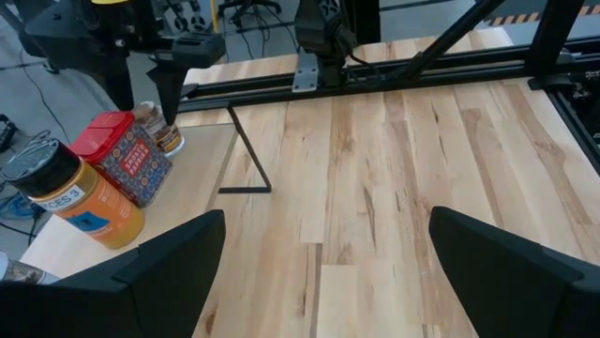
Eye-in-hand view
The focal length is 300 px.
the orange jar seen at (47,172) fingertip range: 0.231 m
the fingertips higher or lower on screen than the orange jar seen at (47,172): lower
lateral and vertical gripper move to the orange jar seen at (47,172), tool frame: left 0.200 m / down 0.021 m
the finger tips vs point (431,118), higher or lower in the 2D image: lower
